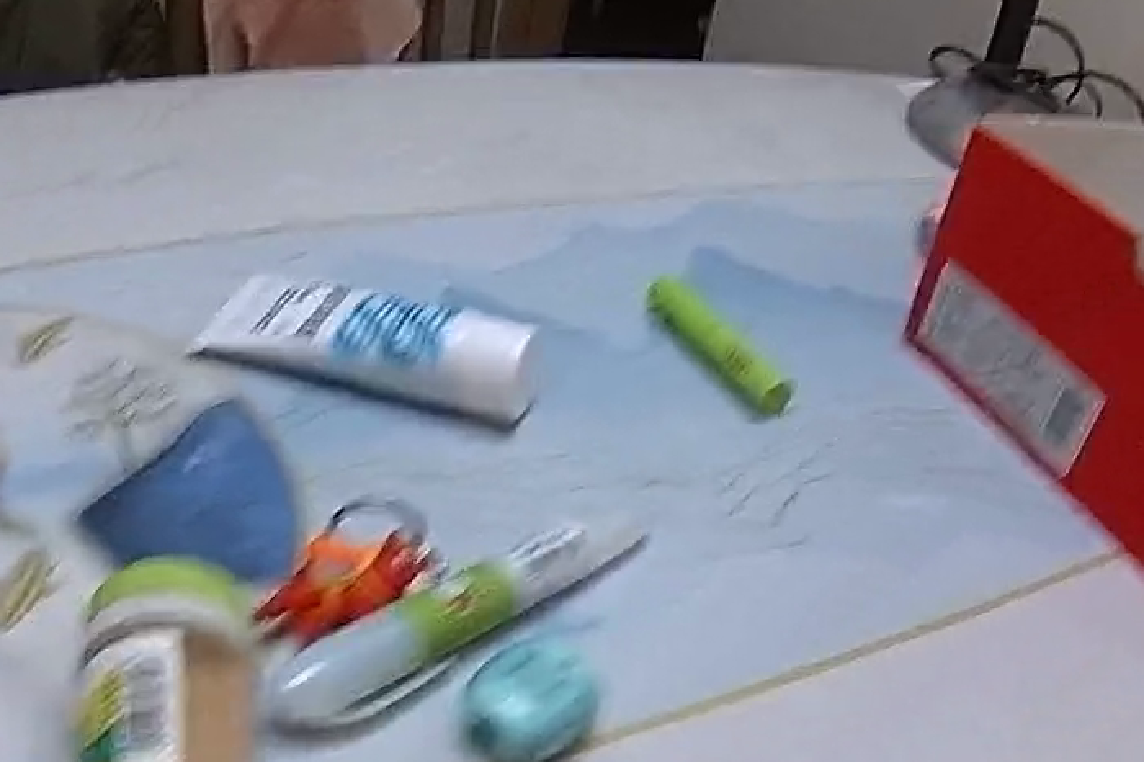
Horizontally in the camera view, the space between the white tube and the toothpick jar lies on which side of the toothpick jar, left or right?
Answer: Right
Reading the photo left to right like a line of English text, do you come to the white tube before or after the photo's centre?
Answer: Before
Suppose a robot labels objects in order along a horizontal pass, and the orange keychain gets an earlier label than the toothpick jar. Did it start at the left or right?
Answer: Right
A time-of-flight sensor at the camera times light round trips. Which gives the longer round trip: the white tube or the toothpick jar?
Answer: The white tube
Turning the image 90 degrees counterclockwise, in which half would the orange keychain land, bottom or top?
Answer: Bottom
